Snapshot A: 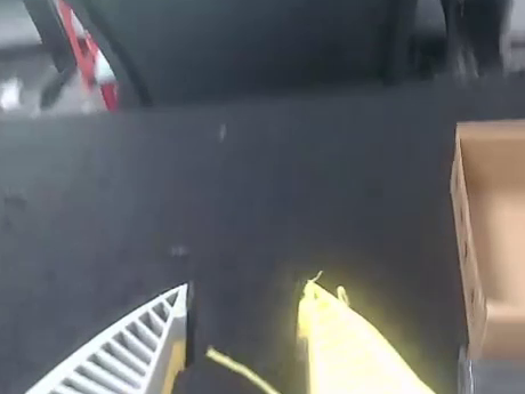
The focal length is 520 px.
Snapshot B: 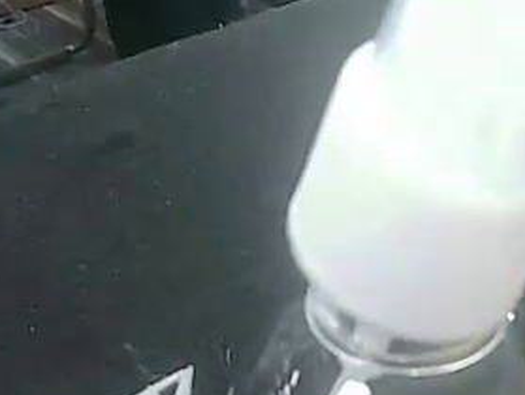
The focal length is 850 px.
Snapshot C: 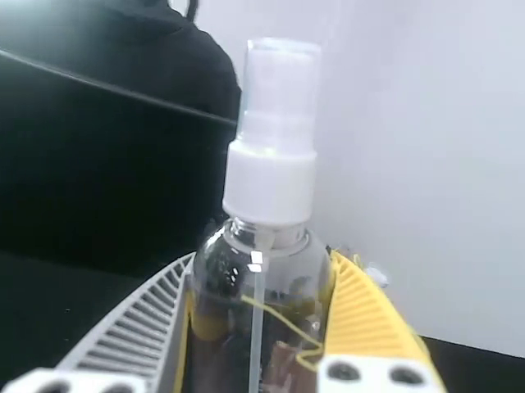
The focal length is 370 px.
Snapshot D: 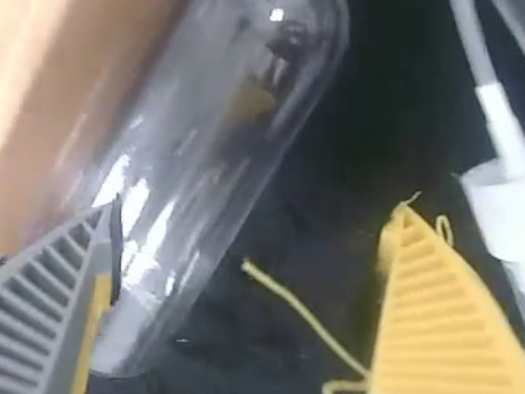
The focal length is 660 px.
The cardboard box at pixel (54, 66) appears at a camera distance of 0.122 m.
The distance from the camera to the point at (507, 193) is 0.140 m.
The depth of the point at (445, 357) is 0.097 m.
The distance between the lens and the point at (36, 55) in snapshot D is 0.115 m.
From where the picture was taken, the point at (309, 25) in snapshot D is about 0.147 m away.
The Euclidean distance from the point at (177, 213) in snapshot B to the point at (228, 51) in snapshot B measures 0.146 m.
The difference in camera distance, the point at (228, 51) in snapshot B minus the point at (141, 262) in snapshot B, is 0.148 m.
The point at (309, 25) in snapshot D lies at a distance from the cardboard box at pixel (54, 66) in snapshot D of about 0.058 m.
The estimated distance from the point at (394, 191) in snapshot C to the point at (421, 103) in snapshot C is 0.262 m.
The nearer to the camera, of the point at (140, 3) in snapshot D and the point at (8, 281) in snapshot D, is the point at (8, 281) in snapshot D.
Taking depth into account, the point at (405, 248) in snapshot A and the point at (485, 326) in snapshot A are 0.094 m apart.
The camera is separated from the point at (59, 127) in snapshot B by 0.379 m.
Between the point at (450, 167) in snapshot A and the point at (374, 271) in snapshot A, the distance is 0.116 m.
